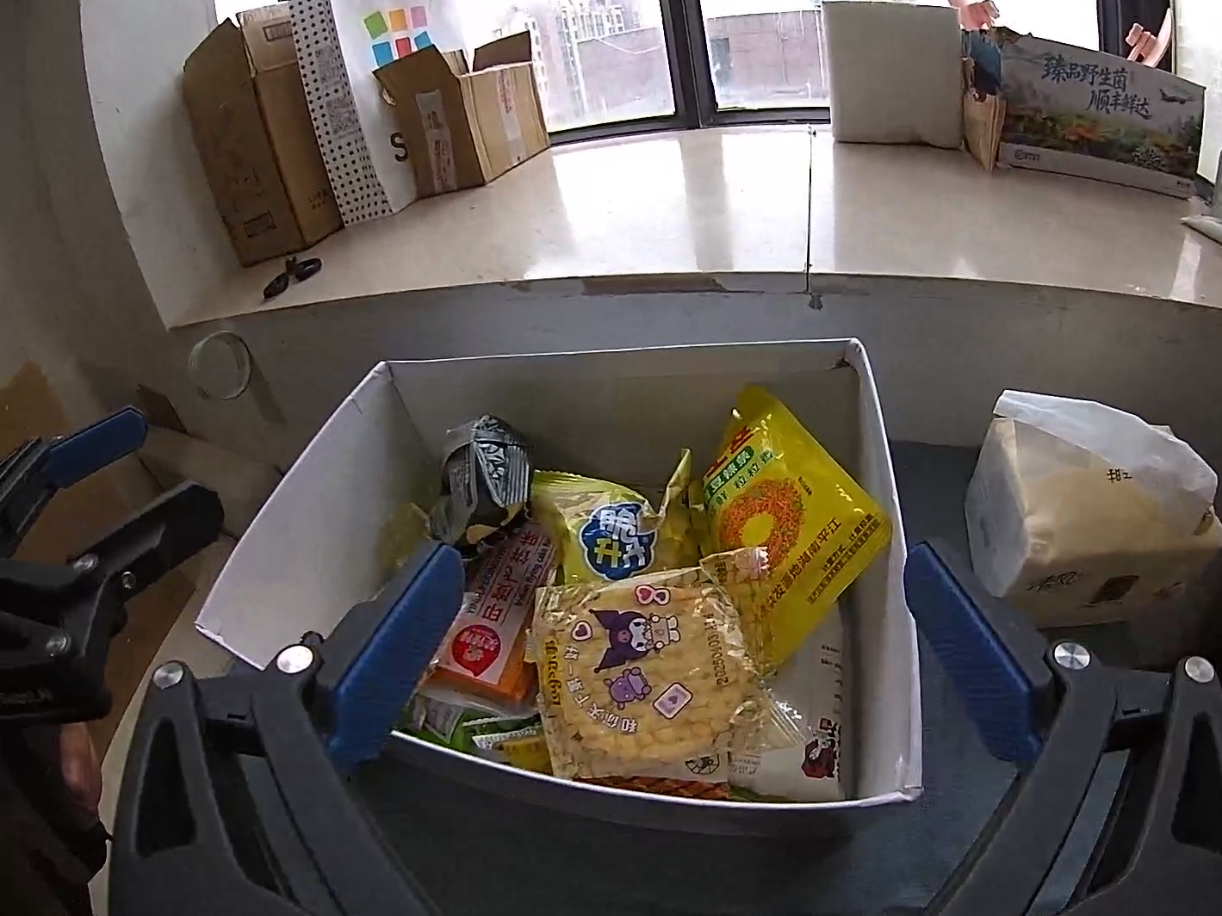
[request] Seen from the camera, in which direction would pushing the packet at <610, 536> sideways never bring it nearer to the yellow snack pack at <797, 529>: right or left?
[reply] Left.
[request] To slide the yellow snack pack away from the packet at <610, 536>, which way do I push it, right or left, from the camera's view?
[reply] Right.
